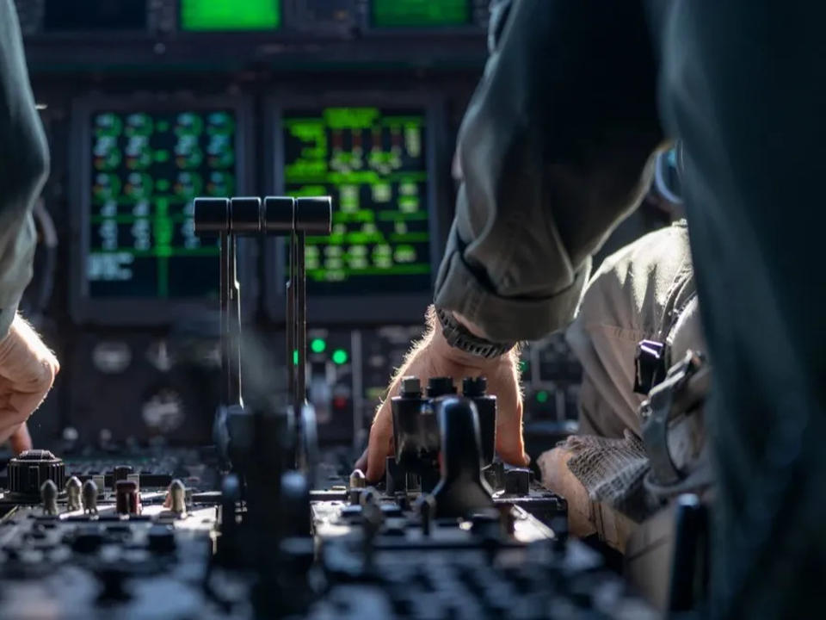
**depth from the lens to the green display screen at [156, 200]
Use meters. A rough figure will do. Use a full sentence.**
The image puts the green display screen at [156, 200] at a depth of 2.1 m.

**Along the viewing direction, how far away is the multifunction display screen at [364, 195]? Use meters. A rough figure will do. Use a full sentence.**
The camera sees the multifunction display screen at [364, 195] at a depth of 2.1 m.

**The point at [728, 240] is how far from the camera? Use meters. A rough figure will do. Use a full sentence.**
The range from the camera to the point at [728, 240] is 0.8 m.

